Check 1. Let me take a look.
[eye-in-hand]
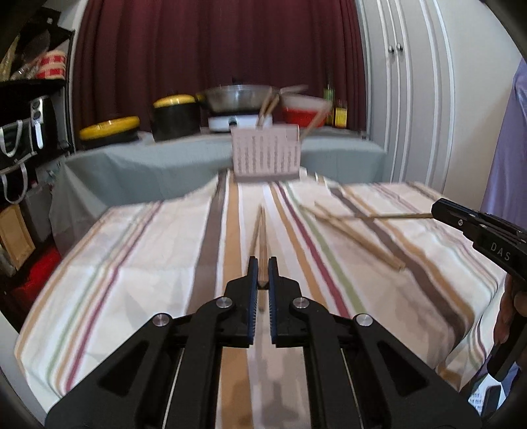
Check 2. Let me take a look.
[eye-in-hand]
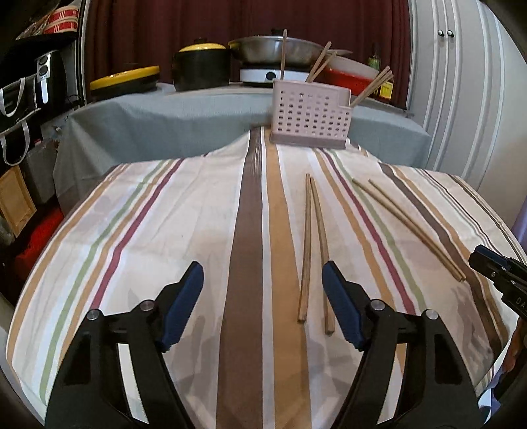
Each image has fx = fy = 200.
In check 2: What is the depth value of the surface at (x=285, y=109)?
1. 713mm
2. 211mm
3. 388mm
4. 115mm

3

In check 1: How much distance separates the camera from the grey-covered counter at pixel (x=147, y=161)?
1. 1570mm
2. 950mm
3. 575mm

3

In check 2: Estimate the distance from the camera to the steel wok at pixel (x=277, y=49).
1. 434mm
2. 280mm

1

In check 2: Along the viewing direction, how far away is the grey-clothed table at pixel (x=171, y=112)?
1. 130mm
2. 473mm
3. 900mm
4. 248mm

2

